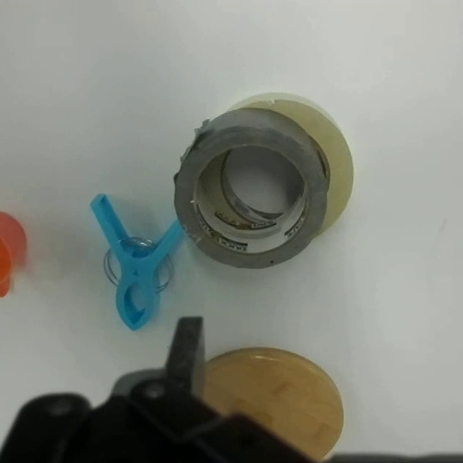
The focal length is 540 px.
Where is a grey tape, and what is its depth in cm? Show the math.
Pixel: (248, 239)
Edge pixels: (247, 267), (255, 109)
Span in pixels = sqrt((255 - 247)^2 + (267 - 109)^2) = 158 px
Physical span ≈ 10.6 cm
Distance from the camera = focal length * physical span / span in pixels = 540 * 10.6 / 158 = 36.2 cm
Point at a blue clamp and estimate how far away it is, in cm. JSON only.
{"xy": [140, 259], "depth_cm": 44.1}
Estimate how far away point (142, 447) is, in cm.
11.3
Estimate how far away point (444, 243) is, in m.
0.442
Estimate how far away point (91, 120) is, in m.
0.405
